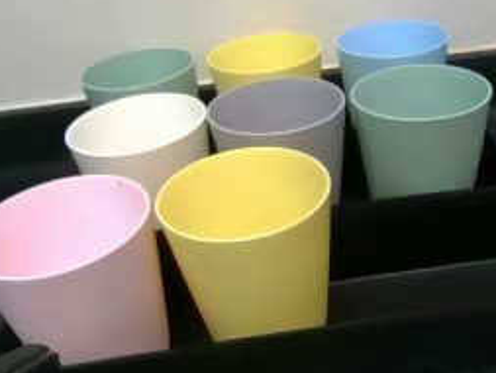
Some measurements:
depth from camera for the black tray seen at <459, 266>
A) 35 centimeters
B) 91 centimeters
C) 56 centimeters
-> A)
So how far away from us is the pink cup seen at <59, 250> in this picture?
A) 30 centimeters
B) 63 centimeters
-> A)
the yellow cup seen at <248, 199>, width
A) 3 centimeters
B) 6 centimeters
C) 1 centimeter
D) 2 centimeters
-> B)
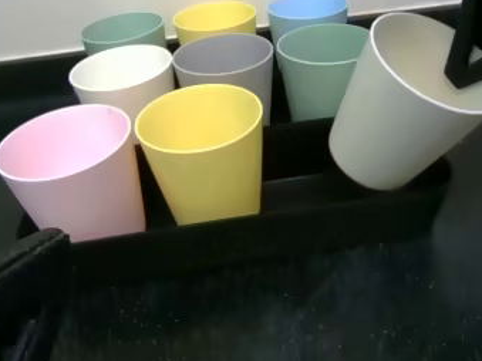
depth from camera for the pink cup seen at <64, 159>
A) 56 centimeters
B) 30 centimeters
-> B)
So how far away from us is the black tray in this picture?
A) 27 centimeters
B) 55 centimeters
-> A)
